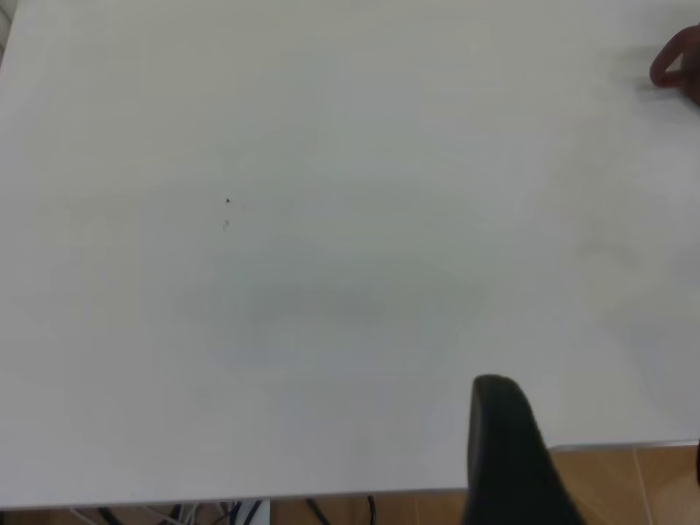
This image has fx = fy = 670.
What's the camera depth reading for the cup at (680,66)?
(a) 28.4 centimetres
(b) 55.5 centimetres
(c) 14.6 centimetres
(b)
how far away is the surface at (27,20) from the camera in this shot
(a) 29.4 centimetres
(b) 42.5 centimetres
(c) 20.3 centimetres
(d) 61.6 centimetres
(d)
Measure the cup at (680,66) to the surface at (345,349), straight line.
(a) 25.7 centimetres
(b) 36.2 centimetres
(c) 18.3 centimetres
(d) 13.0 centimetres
(b)
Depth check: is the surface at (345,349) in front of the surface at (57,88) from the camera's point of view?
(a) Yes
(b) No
(a)
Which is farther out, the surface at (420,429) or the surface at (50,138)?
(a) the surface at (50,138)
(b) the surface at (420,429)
(a)
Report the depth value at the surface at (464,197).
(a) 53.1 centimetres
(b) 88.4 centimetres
(a)
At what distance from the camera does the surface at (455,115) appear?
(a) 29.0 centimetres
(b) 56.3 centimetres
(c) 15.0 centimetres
(b)
